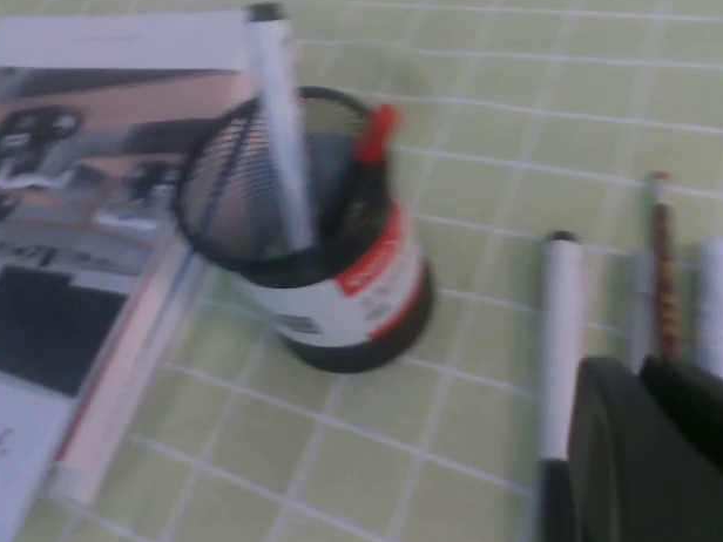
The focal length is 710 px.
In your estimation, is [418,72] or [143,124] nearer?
[143,124]

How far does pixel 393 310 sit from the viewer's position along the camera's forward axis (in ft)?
1.005

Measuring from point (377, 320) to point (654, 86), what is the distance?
20.4 centimetres

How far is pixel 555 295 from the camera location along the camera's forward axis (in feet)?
1.025

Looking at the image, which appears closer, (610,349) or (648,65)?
(610,349)

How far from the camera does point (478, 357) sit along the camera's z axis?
1.056 feet

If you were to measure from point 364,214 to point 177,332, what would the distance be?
16.0 cm

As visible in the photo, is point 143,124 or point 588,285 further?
point 143,124

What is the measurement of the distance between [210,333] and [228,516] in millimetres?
98

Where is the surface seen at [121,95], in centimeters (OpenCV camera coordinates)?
(-13.0, -9.5, 38.7)

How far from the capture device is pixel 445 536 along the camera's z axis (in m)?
0.283

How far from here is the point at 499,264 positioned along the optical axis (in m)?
0.346

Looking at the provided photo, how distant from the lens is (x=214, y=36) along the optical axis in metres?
0.389

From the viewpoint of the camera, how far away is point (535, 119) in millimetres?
392

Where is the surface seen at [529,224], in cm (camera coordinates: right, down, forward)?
(8.4, -2.3, 35.4)

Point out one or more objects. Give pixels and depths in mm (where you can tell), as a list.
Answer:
- black mesh pen holder (315, 262)
- white marker (282, 131): 289 mm
- red-capped pen (369, 146): 254 mm

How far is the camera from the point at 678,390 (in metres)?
0.100

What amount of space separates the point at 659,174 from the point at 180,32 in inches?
10.45
